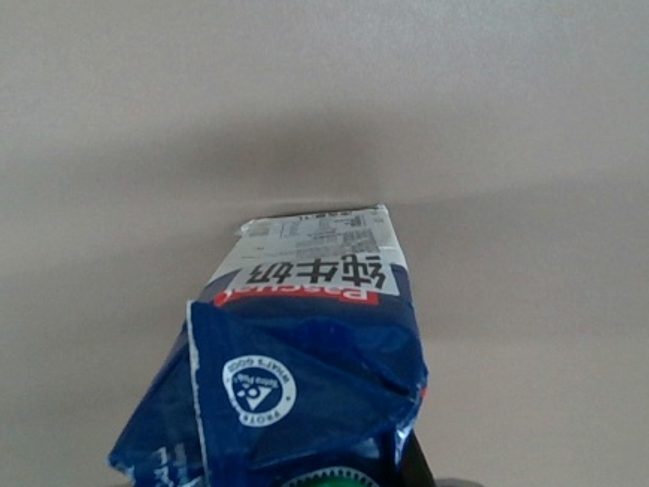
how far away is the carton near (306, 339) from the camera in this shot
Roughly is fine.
About 159 millimeters.
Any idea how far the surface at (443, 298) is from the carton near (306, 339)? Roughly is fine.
About 174 millimeters.
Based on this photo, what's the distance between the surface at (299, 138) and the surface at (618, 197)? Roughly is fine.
About 169 millimeters.
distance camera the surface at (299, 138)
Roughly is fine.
About 296 millimeters.
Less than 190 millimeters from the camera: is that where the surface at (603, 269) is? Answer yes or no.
No.
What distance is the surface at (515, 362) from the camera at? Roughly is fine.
About 327 millimeters.
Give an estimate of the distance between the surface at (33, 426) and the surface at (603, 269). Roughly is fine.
About 346 millimeters.
